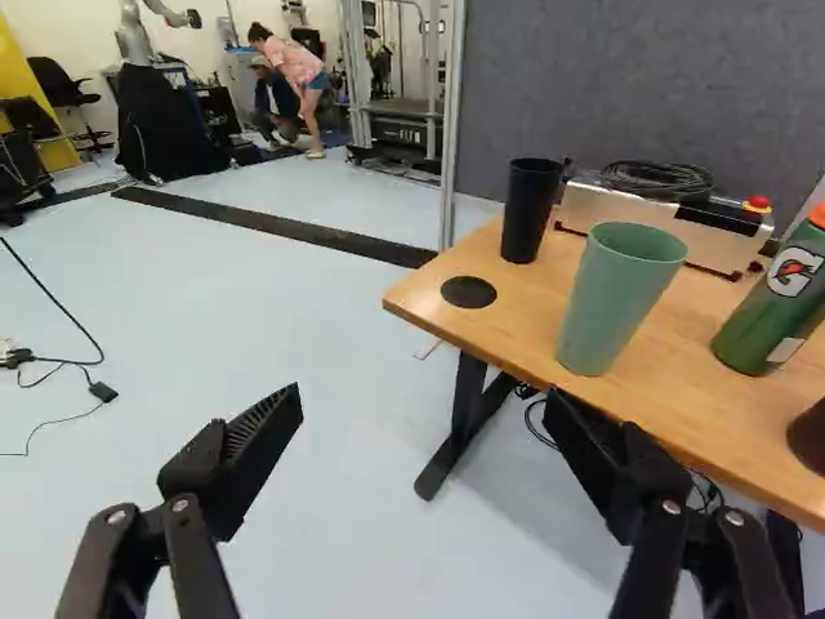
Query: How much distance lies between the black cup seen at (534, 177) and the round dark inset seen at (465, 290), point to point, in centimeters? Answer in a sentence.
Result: The direct distance between the black cup seen at (534, 177) and the round dark inset seen at (465, 290) works out to 20.5 centimeters.
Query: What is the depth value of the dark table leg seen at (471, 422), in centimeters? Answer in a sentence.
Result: The depth of the dark table leg seen at (471, 422) is 98.7 centimeters.
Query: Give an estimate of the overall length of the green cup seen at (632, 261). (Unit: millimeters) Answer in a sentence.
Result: Physically, the green cup seen at (632, 261) is about 177 millimeters in length.
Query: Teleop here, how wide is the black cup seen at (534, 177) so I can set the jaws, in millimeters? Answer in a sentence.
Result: The black cup seen at (534, 177) measures 73 millimeters across.
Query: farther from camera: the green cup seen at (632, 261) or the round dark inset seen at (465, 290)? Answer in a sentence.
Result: Of the green cup seen at (632, 261) and the round dark inset seen at (465, 290), the camera is farther from the round dark inset.
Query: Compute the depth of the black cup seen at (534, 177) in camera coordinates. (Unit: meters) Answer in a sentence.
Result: The z-distance from the camera to the black cup seen at (534, 177) is 0.478 meters.
